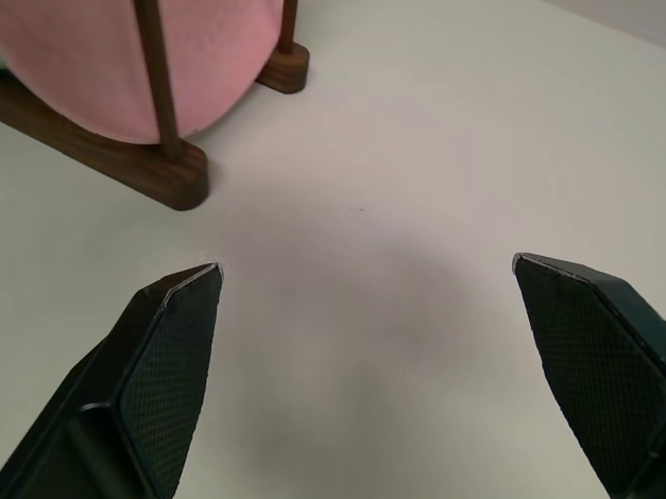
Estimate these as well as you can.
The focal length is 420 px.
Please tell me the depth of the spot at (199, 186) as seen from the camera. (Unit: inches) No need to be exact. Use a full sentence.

Looking through the camera, the spot at (199, 186) is about 7 inches away.

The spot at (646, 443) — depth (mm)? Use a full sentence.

Looking through the camera, the spot at (646, 443) is about 61 millimetres away.

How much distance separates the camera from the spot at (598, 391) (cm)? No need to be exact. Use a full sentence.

From the lens, the spot at (598, 391) is about 7 centimetres away.

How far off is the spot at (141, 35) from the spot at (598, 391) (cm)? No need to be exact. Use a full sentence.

The 3D distance between the spot at (598, 391) and the spot at (141, 35) comes to 16 centimetres.

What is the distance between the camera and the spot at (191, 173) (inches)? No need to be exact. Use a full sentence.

The estimated depth of the spot at (191, 173) from the camera is 7 inches.

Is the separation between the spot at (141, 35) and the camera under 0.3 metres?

yep

